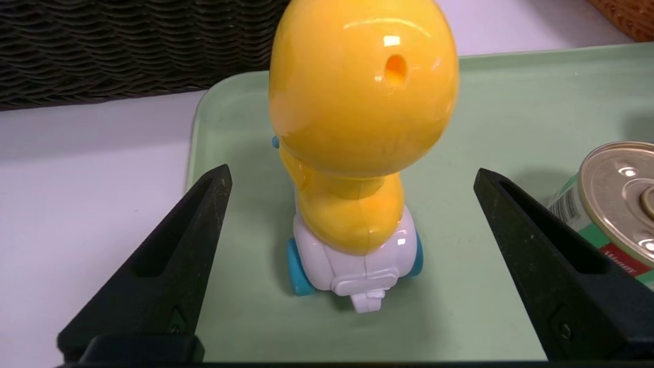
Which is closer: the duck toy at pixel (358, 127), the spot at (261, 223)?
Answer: duck toy at pixel (358, 127)
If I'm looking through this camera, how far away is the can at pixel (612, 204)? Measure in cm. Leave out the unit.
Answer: 13.8
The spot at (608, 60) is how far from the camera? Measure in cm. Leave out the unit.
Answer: 24.8
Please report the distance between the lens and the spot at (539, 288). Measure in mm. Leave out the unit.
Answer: 85
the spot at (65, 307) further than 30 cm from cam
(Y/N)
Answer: N.
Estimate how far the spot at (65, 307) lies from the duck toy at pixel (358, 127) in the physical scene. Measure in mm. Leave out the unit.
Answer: 163
